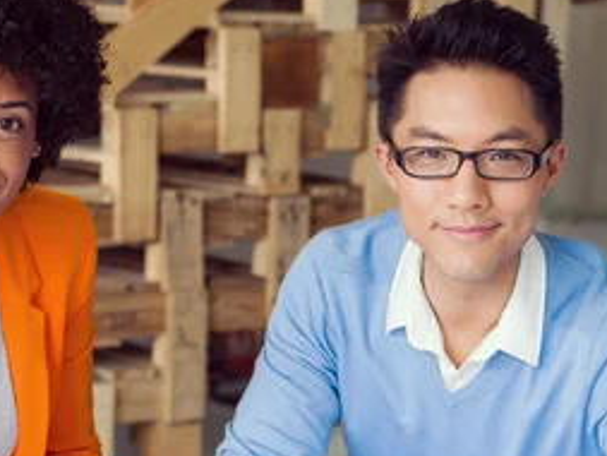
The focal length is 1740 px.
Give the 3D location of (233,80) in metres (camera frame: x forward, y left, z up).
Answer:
(3.65, 0.15, 0.31)

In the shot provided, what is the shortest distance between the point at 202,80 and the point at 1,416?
1.90m

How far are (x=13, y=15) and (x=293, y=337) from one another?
53 centimetres

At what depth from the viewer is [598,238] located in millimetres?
6441

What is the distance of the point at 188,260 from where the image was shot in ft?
12.0

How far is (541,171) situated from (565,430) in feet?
1.04

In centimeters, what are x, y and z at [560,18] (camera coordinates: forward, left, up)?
(430, -63, 52)

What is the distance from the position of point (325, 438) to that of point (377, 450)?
0.08 m

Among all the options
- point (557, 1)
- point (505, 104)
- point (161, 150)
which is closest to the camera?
point (505, 104)

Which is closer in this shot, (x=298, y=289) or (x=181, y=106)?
(x=298, y=289)

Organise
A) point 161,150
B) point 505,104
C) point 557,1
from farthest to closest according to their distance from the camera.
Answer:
point 557,1
point 161,150
point 505,104

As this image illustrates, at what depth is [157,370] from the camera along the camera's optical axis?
3.64 m

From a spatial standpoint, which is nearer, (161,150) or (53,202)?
(53,202)

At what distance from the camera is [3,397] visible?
2.16 metres

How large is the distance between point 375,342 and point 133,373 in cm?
152

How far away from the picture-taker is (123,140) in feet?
11.5

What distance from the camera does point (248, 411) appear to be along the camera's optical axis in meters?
2.14

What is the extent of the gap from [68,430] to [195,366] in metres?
1.40

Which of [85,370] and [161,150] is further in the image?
[161,150]

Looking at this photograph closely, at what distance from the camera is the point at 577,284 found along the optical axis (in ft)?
6.96

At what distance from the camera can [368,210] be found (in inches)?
154

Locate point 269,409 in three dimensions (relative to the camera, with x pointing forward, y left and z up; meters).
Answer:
(2.13, 0.04, -0.22)

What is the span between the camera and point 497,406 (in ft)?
6.98
